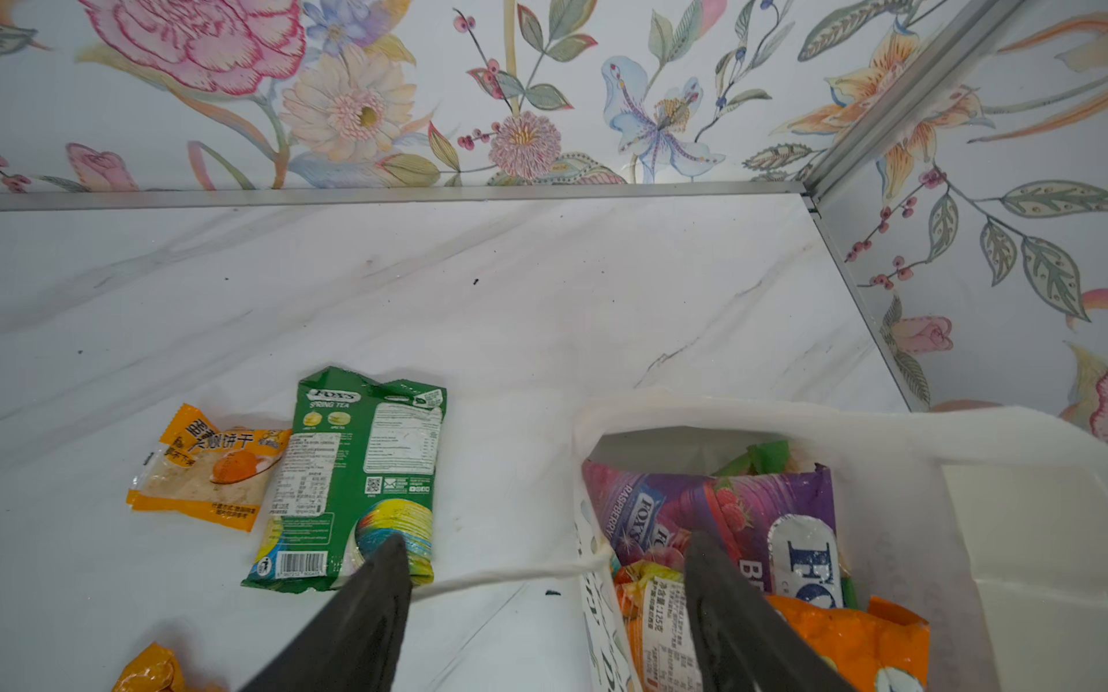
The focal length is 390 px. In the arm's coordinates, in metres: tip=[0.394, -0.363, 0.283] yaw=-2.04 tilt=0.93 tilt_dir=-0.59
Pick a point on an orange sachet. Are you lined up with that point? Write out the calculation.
Orange sachet: pixel (206, 473)
Spot straight below the gripper: (492, 545)
Offset right in the image ~ -0.226 m
Offset up in the image ~ 0.049 m
Image right, in the arm's axes = (cos(yaw), sin(yaw)) = (cos(-2.04), sin(-2.04)) = (-0.452, -0.892)
Image up, in the arm's axes = (-sin(yaw), cos(yaw)) = (0.892, -0.452)
Move = offset right * image right + offset up * image up = -0.226 * (-0.452, -0.892) + 0.049 * (0.892, -0.452) = (0.146, 0.179) m
Target = tip + move = (0.394, -0.363) + (0.146, 0.179) = (0.540, -0.184) m
Length of the move = sqrt(0.146**2 + 0.179**2) = 0.231 m
Lined up (within 0.02 m)? 0.231 >= 0.02, so no
